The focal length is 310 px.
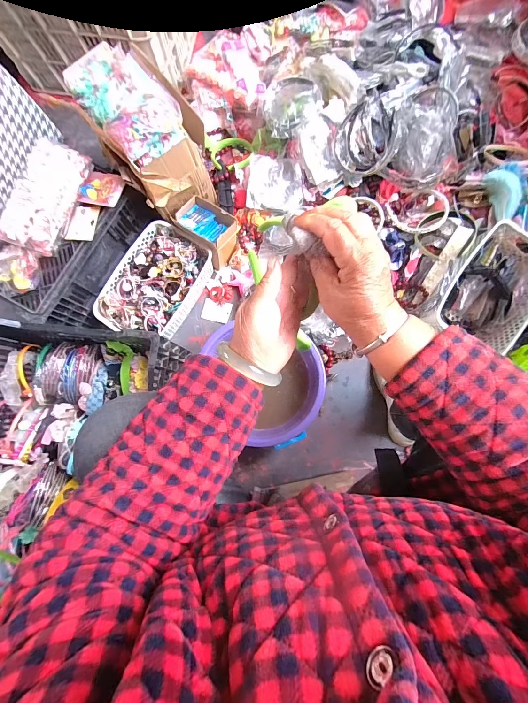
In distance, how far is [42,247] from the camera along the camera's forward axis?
0.662 metres

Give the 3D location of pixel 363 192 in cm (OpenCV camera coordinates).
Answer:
(27.9, -44.6, 85.6)

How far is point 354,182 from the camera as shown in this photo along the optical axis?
823 mm

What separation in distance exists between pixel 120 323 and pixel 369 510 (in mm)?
697

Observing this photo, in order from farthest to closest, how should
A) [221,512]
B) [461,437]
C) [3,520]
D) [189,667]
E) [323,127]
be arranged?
[323,127] → [3,520] → [221,512] → [461,437] → [189,667]

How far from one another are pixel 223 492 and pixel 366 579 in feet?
0.826

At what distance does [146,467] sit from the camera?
0.852 feet

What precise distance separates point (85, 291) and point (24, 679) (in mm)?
758

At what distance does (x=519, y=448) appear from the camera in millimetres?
240

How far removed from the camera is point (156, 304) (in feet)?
2.438

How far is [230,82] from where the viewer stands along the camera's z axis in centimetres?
84.5

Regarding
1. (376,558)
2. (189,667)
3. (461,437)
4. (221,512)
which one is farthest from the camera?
(221,512)

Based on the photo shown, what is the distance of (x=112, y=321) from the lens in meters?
0.751

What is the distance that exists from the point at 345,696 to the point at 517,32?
1514 millimetres

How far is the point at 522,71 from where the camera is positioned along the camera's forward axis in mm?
920

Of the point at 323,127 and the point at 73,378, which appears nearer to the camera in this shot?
the point at 73,378

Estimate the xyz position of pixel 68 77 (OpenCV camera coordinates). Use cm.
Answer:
(-41.9, -58.7, 65.6)

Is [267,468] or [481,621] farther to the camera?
[267,468]

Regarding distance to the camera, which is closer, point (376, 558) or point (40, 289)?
point (376, 558)

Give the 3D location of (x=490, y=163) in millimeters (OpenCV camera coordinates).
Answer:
(564, -469, 763)

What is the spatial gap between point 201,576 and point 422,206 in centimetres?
94.5

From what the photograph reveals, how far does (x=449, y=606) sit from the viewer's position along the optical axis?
6.39 inches

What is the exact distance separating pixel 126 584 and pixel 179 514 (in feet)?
0.190
